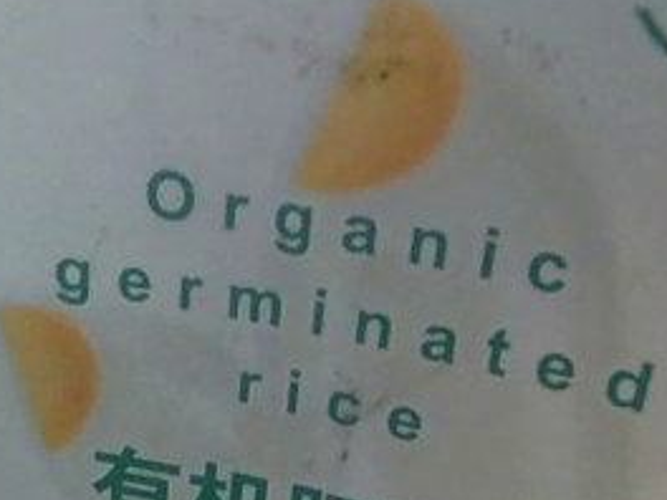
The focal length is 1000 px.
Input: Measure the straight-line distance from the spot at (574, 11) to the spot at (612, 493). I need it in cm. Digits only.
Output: 3.7
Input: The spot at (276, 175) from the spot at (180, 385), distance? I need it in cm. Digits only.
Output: 2.0
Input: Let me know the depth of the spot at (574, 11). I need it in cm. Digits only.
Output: 7.1
